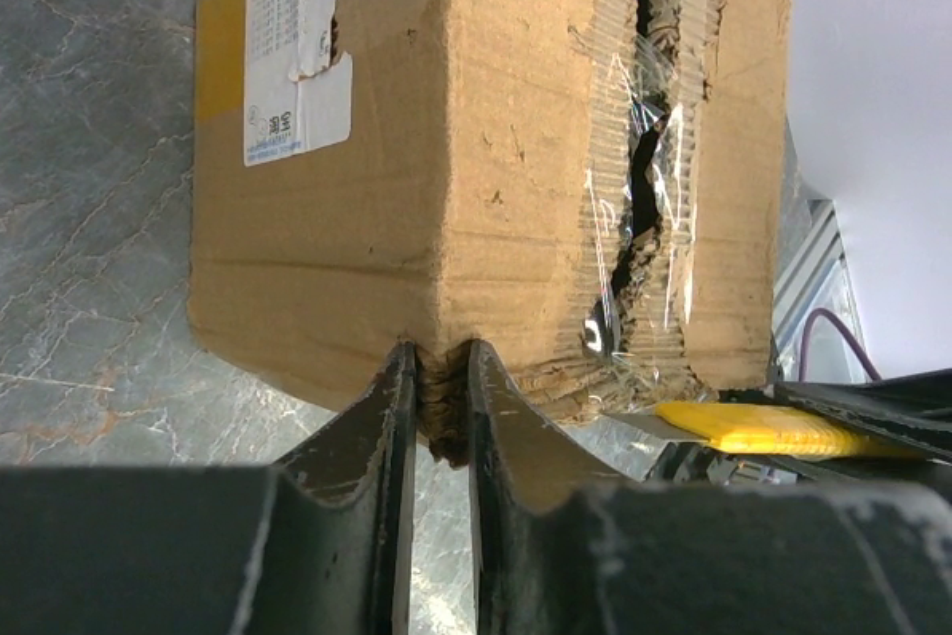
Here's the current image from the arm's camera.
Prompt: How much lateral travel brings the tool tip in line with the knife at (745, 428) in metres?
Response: 0.082 metres right, more or less.

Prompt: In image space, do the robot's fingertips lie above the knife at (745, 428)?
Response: Yes.

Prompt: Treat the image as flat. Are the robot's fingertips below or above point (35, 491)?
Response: The robot's fingertips appear above point (35, 491) in the image.

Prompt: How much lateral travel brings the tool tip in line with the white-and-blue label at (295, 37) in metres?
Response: 0.043 metres left, more or less.

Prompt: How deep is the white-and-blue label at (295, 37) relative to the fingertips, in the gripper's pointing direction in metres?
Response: 0.089 metres or so.

